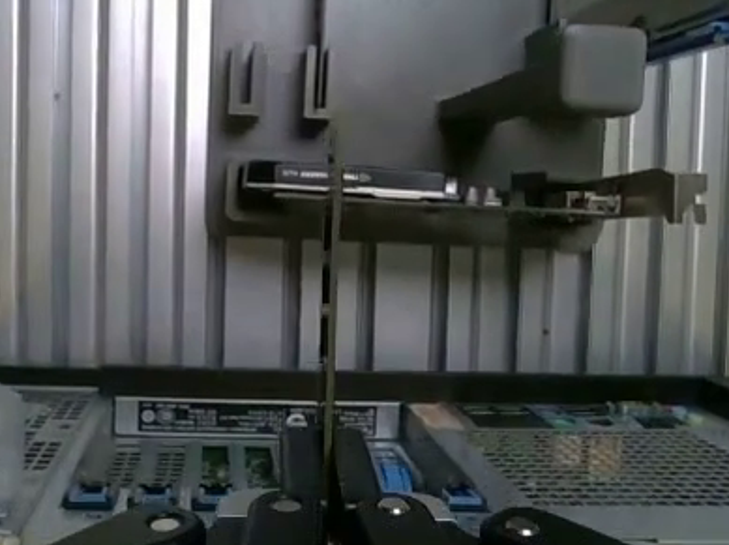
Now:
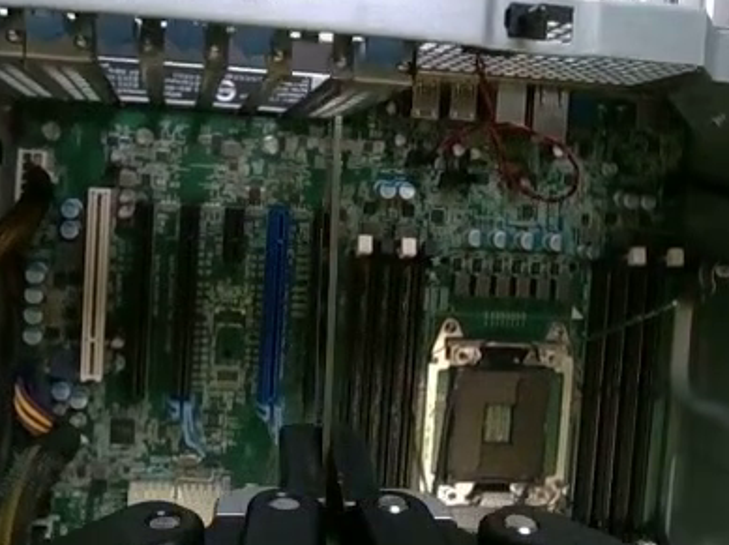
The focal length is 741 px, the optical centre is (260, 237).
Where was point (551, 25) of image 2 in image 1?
out of view
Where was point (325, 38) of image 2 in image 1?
out of view
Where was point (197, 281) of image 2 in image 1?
out of view
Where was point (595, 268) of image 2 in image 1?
out of view
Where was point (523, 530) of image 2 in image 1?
on the gripper
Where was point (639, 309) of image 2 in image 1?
out of view
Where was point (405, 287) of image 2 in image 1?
out of view
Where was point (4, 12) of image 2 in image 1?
out of view
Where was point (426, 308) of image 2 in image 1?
out of view
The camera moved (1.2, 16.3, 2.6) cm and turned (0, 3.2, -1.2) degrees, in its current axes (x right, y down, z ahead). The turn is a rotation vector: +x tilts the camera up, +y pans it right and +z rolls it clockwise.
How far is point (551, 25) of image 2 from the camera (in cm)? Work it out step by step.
Match in image 1: out of view, so can't triangulate
Estimated depth ≈ 20.3 cm
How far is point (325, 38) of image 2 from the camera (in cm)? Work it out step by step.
Match in image 1: out of view, so can't triangulate
Estimated depth ≈ 20.4 cm
